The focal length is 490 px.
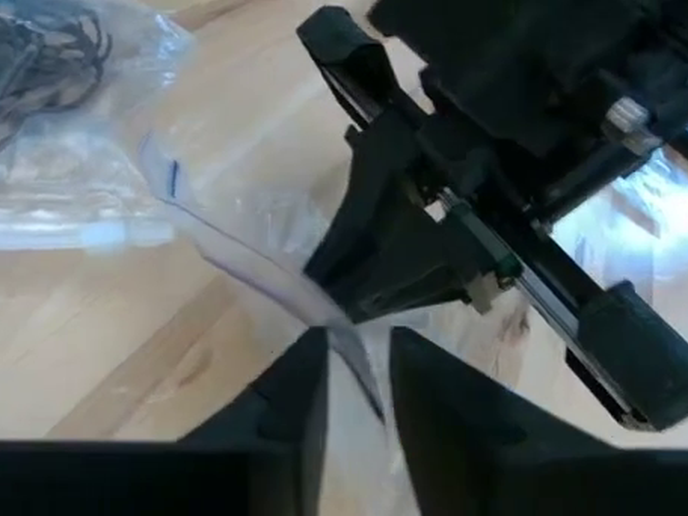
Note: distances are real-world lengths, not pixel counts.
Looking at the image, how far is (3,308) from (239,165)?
12.2cm

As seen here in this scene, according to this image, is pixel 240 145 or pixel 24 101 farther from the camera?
pixel 240 145

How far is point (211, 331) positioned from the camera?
0.185 metres

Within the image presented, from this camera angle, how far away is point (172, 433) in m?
0.158

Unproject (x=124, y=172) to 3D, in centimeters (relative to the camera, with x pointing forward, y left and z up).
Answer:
(19.0, 8.9, 3.4)

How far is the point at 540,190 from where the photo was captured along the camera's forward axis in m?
0.153

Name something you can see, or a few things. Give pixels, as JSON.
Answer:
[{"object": "clear plastic bag", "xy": [245, 255]}]

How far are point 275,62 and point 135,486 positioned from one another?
29.9 cm

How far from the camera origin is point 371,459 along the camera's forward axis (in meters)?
0.191

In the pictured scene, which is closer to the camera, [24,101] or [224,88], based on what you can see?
[24,101]

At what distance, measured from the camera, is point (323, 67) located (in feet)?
0.628

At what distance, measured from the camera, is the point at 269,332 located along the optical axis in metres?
0.197

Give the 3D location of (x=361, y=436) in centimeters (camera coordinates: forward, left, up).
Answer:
(19.4, -0.7, -7.1)

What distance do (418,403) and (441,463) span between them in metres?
0.010

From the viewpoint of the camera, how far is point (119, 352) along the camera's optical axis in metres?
0.163

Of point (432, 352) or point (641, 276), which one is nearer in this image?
point (432, 352)

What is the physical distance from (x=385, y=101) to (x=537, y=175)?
0.218ft

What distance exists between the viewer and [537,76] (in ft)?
0.365
